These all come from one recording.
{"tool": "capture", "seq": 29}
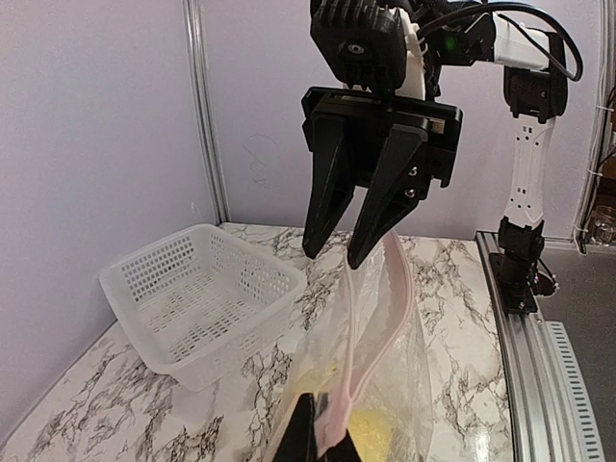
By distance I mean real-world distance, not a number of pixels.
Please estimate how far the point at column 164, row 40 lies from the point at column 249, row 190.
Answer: 484mm
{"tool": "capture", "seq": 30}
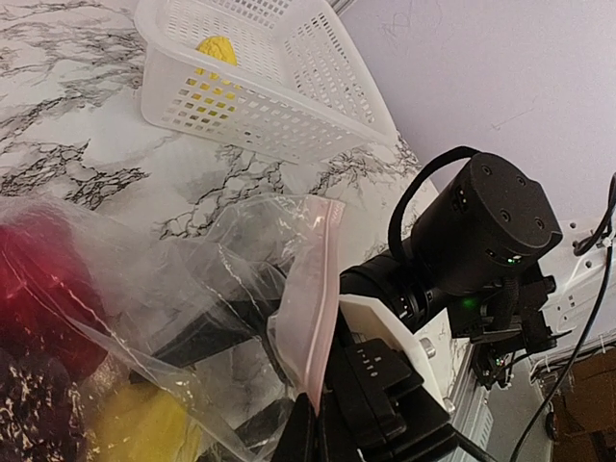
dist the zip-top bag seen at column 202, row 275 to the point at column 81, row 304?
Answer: 90mm
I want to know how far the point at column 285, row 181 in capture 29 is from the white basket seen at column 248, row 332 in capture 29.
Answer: 547mm
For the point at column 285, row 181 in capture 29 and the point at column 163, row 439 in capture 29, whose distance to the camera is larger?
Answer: the point at column 285, row 181 in capture 29
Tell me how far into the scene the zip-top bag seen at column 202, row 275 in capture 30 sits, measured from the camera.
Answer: 225mm
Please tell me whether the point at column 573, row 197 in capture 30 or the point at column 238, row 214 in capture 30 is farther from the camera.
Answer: the point at column 573, row 197 in capture 30
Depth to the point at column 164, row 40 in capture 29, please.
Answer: 638mm
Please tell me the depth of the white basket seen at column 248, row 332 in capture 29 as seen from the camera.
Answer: 393mm
